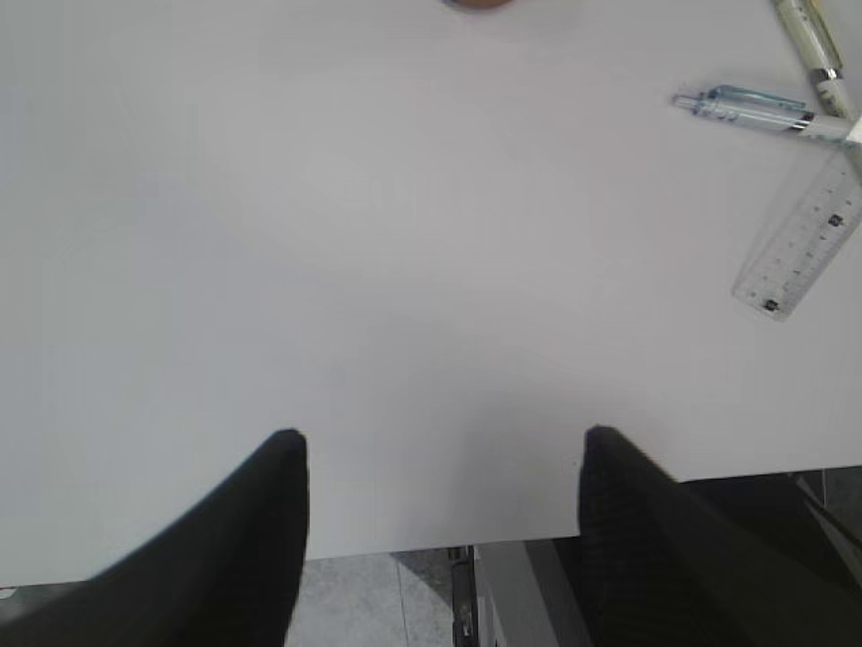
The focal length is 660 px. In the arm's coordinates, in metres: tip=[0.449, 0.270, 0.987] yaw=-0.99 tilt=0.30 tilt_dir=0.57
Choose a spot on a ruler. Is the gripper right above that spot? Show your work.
Ruler: at (779, 276)
Spot straight below the gripper: (437, 332)
Offset right in the image ≈ 0.173 m
Offset up in the image ≈ 0.030 m
Image right, in the arm's axes = (cos(yaw), sin(yaw)) = (cos(-0.99), sin(-0.99)) = (0.549, -0.836)
Image up, in the arm's axes = (-sin(yaw), cos(yaw)) = (0.836, 0.549)
Move = offset right × image right + offset up × image up = 0.173 × (0.549, -0.836) + 0.030 × (0.836, 0.549) = (0.120, -0.128) m
Goal = tip + move = (0.449, 0.270) + (0.120, -0.128) = (0.569, 0.142) m
Distance to move = √(0.120² + (-0.128)²) = 0.175 m
Lined up (within 0.02 m)? 0.175 ≥ 0.02, so no
